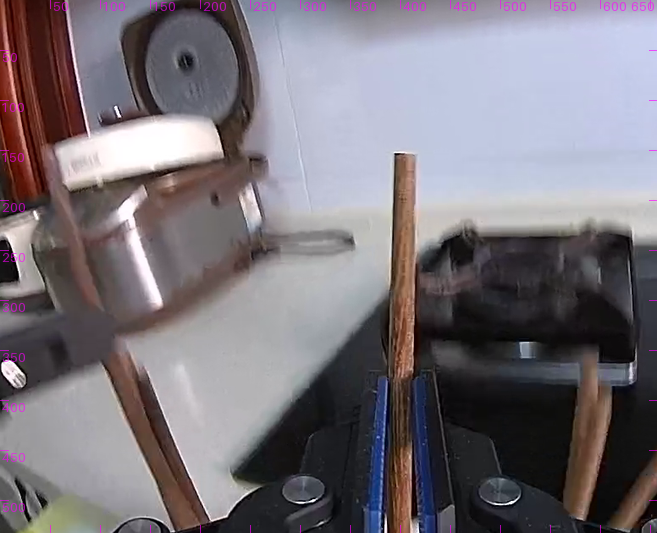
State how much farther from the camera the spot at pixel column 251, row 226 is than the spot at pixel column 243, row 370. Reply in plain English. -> That's about 0.245m.
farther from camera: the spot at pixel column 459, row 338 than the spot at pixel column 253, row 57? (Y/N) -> N.
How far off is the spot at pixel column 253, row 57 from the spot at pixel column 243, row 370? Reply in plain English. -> Around 0.500m.
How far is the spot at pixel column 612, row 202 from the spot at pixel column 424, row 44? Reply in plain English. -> About 0.345m, straight-line.
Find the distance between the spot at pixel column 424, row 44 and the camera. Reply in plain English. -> That's 0.681m.
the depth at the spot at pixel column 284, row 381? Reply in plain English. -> Roughly 0.471m from the viewpoint.
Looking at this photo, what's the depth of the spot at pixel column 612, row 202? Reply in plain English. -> About 0.634m from the camera.
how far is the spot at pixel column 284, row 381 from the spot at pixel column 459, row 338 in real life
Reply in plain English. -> Straight line: 0.166m.
